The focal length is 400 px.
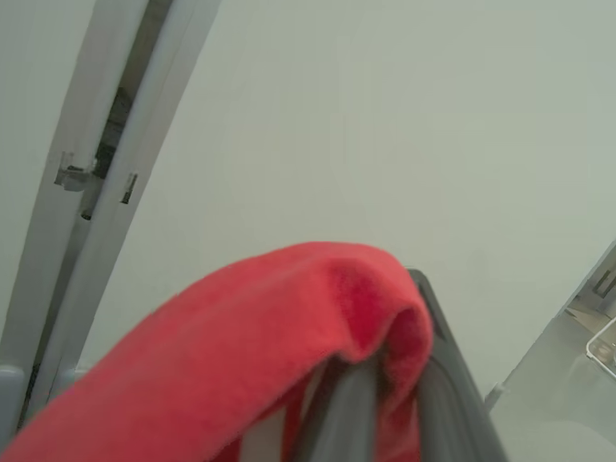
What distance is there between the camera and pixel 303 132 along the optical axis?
488mm

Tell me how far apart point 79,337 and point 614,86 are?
0.885 m

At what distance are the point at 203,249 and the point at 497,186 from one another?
46.0 cm

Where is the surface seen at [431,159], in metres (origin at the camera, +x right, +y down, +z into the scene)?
(0.177, -0.104, 0.555)

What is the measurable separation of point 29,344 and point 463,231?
24.60 inches

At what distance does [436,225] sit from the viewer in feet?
2.019

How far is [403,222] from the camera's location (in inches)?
23.31

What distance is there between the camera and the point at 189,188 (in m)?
0.486

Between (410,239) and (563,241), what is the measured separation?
0.392 metres

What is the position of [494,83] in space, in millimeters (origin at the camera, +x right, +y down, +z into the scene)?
(257, -206, 526)

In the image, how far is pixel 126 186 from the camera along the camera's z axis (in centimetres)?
46.9

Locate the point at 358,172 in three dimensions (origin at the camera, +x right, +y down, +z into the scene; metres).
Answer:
(0.069, -0.078, 0.532)

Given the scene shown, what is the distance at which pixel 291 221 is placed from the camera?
540mm

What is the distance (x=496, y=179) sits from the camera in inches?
23.93

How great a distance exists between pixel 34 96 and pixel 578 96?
2.314 feet

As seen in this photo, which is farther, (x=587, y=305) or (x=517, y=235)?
(x=587, y=305)

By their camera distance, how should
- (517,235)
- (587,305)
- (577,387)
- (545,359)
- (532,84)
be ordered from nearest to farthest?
(532,84), (517,235), (577,387), (545,359), (587,305)

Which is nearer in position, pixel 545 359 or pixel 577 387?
pixel 577 387

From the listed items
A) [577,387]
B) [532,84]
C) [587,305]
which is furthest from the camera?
[587,305]

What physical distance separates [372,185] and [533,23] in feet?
0.993

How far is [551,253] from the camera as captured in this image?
748mm

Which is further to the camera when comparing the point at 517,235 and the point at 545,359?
the point at 545,359

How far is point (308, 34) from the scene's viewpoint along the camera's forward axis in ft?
1.445
